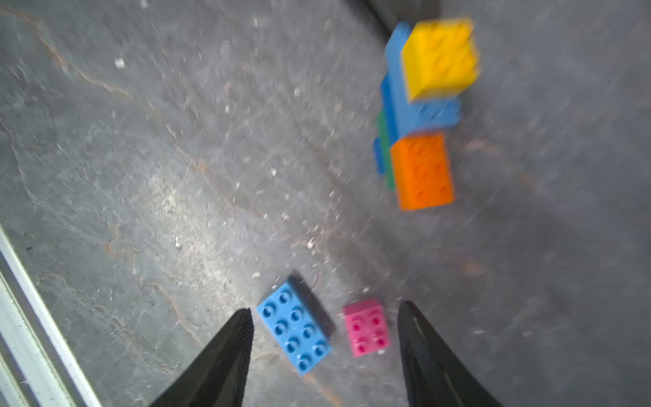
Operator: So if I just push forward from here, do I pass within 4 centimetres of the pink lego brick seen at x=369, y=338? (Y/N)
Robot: N.
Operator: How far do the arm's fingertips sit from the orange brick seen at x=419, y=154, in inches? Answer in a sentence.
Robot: From the fingertips, the distance to the orange brick seen at x=419, y=154 comes to 4.8 inches.
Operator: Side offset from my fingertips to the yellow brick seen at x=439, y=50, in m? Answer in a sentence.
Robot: Lining my fingers up with the yellow brick seen at x=439, y=50 takes a sideways move of 0.065 metres to the right.
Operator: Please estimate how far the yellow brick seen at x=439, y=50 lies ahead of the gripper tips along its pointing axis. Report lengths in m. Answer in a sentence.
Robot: For the fingertips to be even with the yellow brick seen at x=439, y=50, the arm must advance 0.084 metres.
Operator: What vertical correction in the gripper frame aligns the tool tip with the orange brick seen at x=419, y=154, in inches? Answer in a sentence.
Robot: The up/down move of the end effector in its own frame that lines it up with the orange brick seen at x=419, y=154 is 1.6 inches up.
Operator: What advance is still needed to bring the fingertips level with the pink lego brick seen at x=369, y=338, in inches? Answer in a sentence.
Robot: Projected onto the approach axis, the distance from the fingertips to the pink lego brick seen at x=369, y=338 comes to 2.2 inches.
